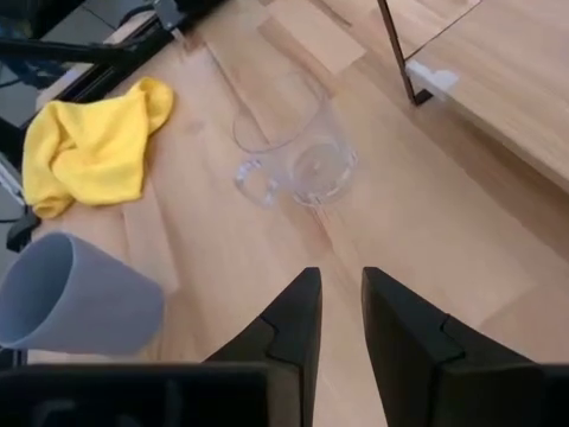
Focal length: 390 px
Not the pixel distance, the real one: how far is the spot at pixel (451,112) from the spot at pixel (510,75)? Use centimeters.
6.8 centimeters
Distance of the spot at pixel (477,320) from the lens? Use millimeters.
231 millimeters
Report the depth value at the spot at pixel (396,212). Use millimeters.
293 millimeters
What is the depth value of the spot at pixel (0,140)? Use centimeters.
64.2 centimeters
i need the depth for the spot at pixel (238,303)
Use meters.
0.324 meters
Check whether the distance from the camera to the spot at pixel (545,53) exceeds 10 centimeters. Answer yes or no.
Yes
